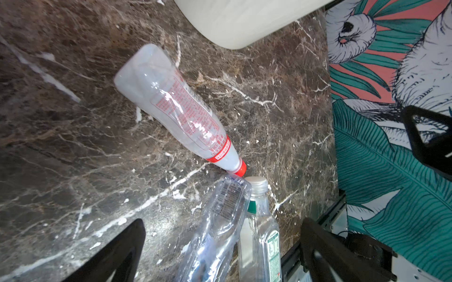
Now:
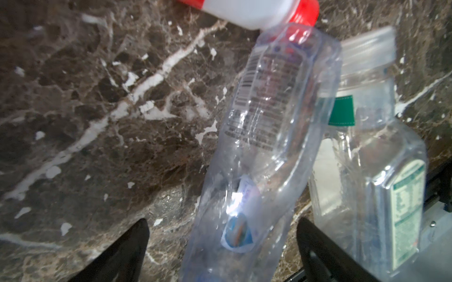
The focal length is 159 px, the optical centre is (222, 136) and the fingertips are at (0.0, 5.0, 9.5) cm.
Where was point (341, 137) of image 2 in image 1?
[253, 217]
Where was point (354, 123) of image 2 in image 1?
[256, 212]
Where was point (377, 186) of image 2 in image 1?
[262, 241]
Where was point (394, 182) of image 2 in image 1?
[268, 239]
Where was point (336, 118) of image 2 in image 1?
[250, 209]
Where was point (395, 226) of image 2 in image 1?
[269, 262]
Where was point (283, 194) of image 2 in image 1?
[230, 239]
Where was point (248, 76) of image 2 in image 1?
[223, 190]
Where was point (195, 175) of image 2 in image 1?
[186, 231]
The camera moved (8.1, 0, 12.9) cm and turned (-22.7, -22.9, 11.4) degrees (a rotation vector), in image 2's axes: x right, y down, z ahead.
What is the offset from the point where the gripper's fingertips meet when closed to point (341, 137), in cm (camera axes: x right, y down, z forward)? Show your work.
In image 1: (253, 217)
Lens distortion: small, but non-square pixels can throw off triangulation
Depth by eye ≈ 10.7 cm
Right of the camera = (x - centre x) · depth / focal length = (341 - 222) · 10.7 / 159 = 8.0 cm
Down from the camera = (y - centre y) · depth / focal length = (137 - 136) · 10.7 / 159 = 0.1 cm
From the fingertips = (right, down, depth) - fingertips = (8.0, 0.1, 10.7) - (0.0, 5.0, 9.5) = (8.0, -4.9, 1.2) cm
Is that point where the fingertips would close? no
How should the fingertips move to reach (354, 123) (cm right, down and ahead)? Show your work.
In image 1: (256, 212)
Lens distortion: small
Corrected for the turn = (256, 212) rotated by (22.7, 22.9, -11.4) degrees = (336, 135)
Disparity in x = 336 - 354 = -18 px
Pixels from centre = 336 - 222 = 114 px
Depth = (focal length · move right - pixels from centre · move ahead) / disparity = (159 · 8.1 - 114 · 12.9) / (-18) = (1287.9 - 1470.6) / (-18) = -182.7 / (-18) = 10.1 cm
Right of the camera = (x - centre x) · depth / focal length = (354 - 222) · 10.1 / 159 = 8.4 cm
Down from the camera = (y - centre y) · depth / focal length = (123 - 136) · 10.1 / 159 = -0.8 cm
From the fingertips = (right, down, depth) - fingertips = (8.4, -0.8, 10.1) - (0.0, 5.0, 9.5) = (8.4, -5.8, 0.6) cm
Is that point where the fingertips would close? no
